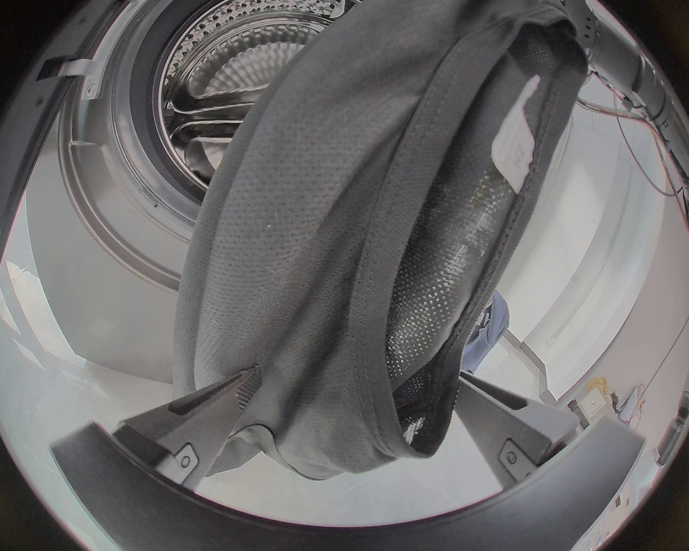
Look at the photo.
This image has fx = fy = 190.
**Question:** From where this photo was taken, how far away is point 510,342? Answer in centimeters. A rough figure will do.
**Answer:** About 151cm

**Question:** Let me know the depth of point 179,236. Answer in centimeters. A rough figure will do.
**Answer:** About 13cm

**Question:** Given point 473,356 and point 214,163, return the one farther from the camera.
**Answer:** Point 473,356

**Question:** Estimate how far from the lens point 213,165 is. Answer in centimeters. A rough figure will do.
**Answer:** About 33cm

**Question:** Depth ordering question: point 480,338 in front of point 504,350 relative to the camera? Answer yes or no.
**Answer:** Yes

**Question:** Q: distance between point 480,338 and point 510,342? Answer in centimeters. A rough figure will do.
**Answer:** About 187cm

